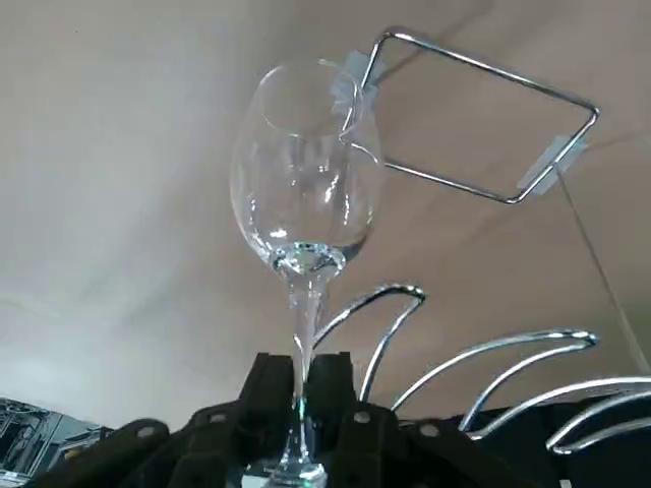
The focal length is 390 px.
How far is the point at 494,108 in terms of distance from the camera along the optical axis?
336mm

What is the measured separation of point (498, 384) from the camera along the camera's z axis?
0.74 m

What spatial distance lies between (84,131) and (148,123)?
0.07 m

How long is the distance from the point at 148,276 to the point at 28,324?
385mm

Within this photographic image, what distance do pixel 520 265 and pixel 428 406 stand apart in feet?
1.64

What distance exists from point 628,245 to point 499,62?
0.921 ft

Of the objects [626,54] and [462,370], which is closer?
[626,54]

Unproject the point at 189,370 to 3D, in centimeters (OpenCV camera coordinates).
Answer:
(-30.7, 27.0, 86.5)

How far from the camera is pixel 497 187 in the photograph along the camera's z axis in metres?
0.40

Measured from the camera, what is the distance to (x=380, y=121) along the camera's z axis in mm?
358

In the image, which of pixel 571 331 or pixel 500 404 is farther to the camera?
pixel 500 404

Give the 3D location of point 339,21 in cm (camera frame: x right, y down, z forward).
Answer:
(0.8, -17.3, 29.9)

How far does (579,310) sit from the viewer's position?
1.777ft

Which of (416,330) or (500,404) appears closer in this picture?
(416,330)

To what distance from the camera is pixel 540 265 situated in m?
0.48

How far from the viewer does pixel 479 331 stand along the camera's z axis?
2.004 ft

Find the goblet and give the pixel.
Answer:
[304,193]

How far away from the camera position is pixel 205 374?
2.859ft
